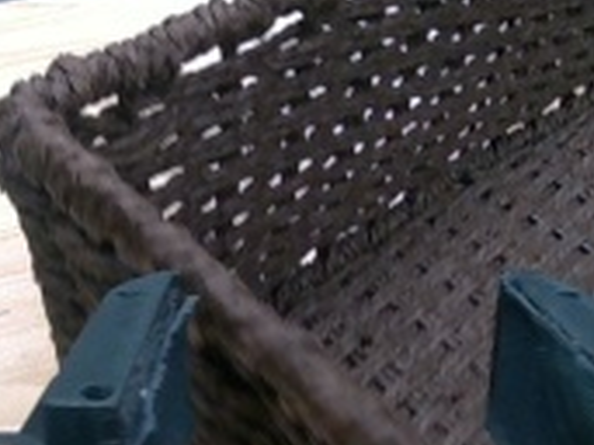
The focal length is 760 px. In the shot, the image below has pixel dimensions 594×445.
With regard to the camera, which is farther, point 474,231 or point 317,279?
point 474,231

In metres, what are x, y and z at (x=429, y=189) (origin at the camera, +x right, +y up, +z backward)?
(0.050, 0.012, -0.295)

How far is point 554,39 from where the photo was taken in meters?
0.31

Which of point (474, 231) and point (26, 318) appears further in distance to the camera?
point (474, 231)

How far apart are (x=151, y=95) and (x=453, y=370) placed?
12.9 cm

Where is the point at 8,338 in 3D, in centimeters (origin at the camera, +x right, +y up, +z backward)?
(-9.7, -3.9, -24.6)

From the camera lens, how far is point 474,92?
28.9cm

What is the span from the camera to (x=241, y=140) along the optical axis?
0.21 m

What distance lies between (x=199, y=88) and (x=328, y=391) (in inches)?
4.86

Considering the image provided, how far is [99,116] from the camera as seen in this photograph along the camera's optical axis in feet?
0.58

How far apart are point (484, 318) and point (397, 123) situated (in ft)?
0.24

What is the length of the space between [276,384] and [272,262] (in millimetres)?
151

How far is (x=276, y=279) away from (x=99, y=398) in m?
0.18

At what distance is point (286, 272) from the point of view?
25.4 centimetres

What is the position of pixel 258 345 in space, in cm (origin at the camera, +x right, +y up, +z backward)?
(-0.5, -1.6, -9.7)

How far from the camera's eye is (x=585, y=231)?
290 mm

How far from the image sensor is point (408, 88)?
26.0 cm

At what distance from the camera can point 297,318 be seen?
0.25m

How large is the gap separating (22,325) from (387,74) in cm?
14.7

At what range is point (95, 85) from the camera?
0.567ft
